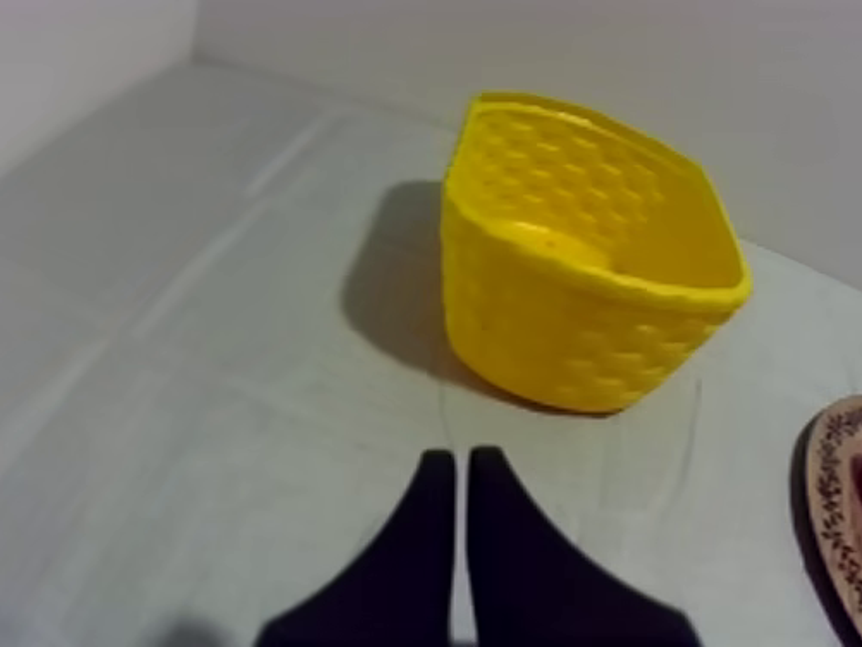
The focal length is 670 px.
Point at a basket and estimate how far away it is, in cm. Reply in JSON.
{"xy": [596, 277], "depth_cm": 32.7}
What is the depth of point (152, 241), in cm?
43.0
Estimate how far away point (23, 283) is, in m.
0.367
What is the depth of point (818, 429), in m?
0.447
